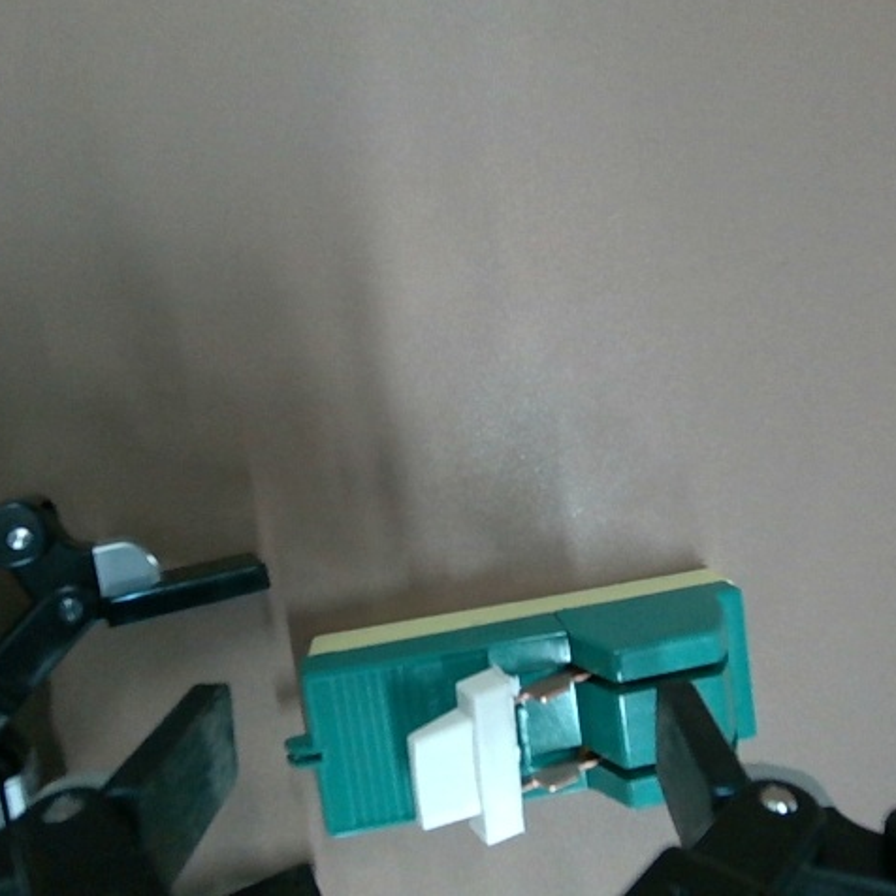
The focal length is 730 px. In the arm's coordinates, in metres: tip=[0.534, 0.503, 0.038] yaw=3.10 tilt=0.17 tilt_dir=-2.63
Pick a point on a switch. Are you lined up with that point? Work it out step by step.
Switch: pixel (381, 736)
Spot straight below the gripper: (442, 704)
Error right in the image ≈ -0.014 m
Error up in the image ≈ -0.013 m
Image right, in the arm's axes = (cos(yaw), sin(yaw)) = (cos(3.10), sin(3.10)) = (-0.999, 0.042)
Image up, in the arm's axes = (-sin(yaw), cos(yaw)) = (-0.042, -0.999)
Move = error right × image right + error up × image up = -0.014 × (-0.999, 0.042) + (-0.013) × (-0.042, -0.999) = (0.015, 0.012) m
Goal = tip + move = (0.534, 0.503) + (0.015, 0.012) = (0.549, 0.515) m
Length of the move = √(0.015² + 0.012²) = 0.019 m
Lined up (within 0.02 m)? 0.019 < 0.02, so yes
